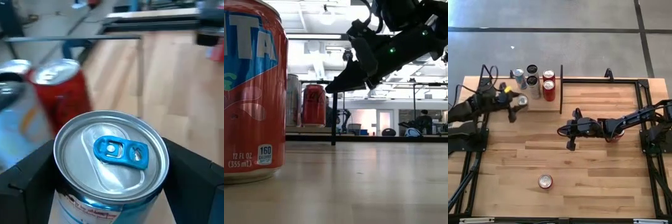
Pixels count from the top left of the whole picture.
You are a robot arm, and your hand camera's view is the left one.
- How long is a straight line from the fingertips to the blue canned beverage at pixel (x=110, y=158)?
- Approximately 27 millimetres.
